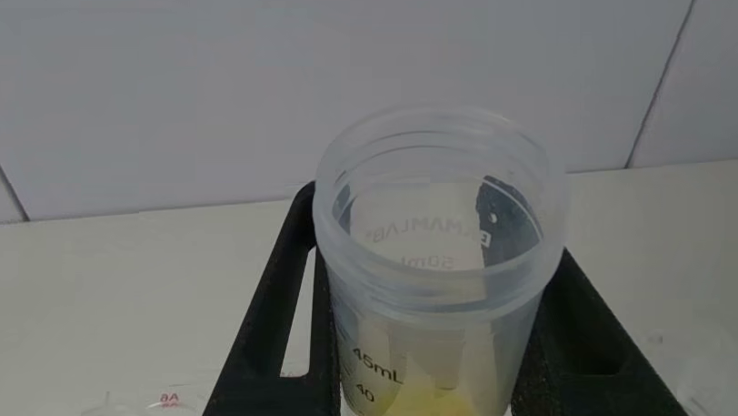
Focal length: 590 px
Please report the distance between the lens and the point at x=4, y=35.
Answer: approximately 287 mm
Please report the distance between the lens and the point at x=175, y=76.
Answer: approximately 316 mm
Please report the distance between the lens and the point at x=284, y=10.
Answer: approximately 299 mm
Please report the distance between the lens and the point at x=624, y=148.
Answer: approximately 402 mm
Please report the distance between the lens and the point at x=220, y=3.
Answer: approximately 292 mm
